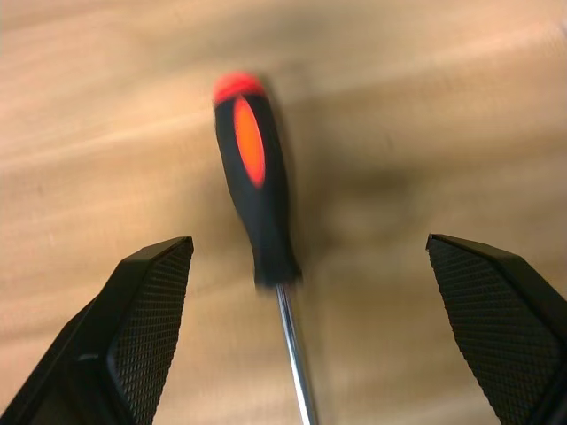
Question: Looking at this photo, what's the depth of the spot at (56,254)? Give it in inches.
Answer: 6.3 in

Question: What's the depth of the spot at (33,344) in this frame? Give it in inches.
Answer: 6.1 in

Question: The spot at (149,372) nearer to the lens than the slim screwdriver at (252,196)?
Answer: Yes

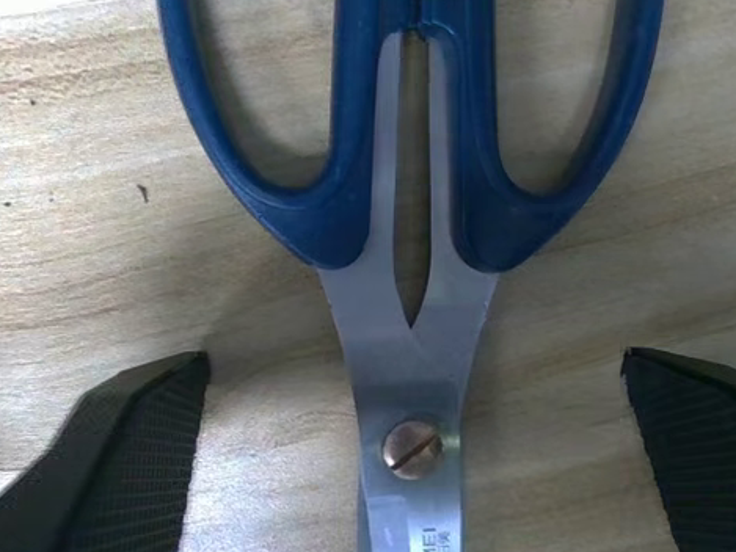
Question: Looking at this photo, what's the depth of the scissors at (407,217)? Give it in inches.
Answer: 4.0 in

Question: What's the depth of the spot at (38,361) in this frame? Give it in inches.
Answer: 4.1 in

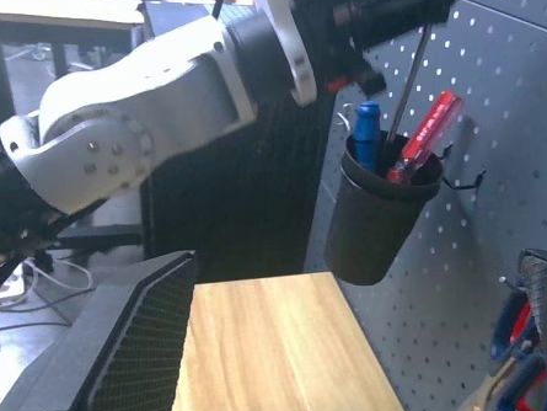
Question: Looking at this photo, what's the depth of the spot at (484,351)? Give it in inches.
Answer: 14.5 in

Question: What's the depth of the red screwdriver at (422,137) in this frame? Give it in inches.
Answer: 14.6 in

